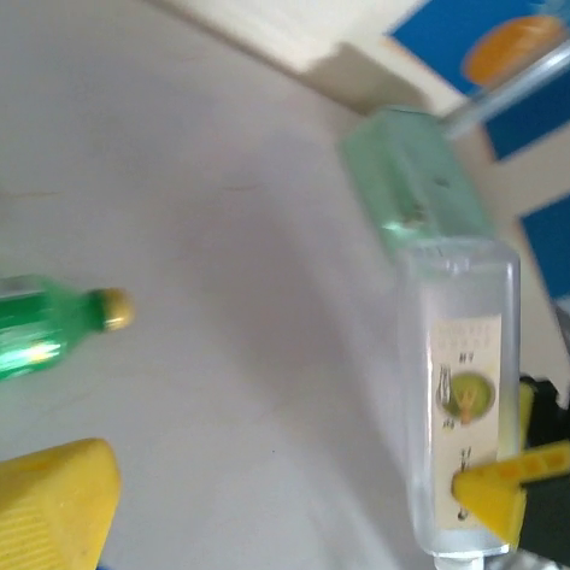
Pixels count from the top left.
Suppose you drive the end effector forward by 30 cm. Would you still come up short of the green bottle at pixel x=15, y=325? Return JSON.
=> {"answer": false}
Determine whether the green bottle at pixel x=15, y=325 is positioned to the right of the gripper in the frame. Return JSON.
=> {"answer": false}
